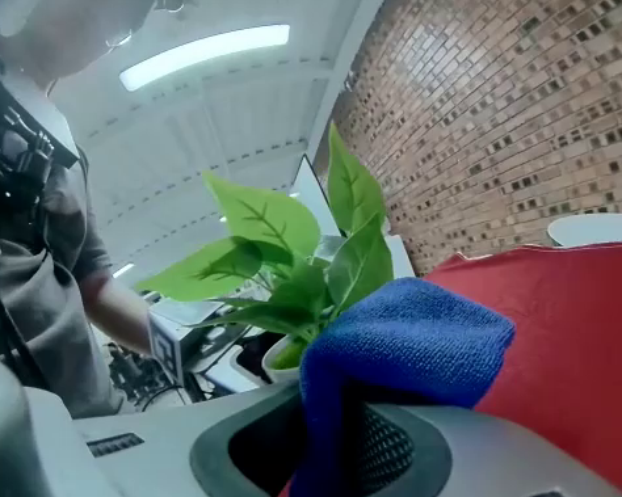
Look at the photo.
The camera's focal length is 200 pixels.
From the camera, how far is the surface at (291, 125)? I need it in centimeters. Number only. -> 321.4
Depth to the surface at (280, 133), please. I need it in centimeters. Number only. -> 329.8
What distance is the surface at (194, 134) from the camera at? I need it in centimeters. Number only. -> 244.9
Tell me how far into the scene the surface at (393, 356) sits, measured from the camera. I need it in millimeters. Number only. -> 78
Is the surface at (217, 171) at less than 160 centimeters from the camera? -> No.
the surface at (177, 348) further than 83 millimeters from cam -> Yes.
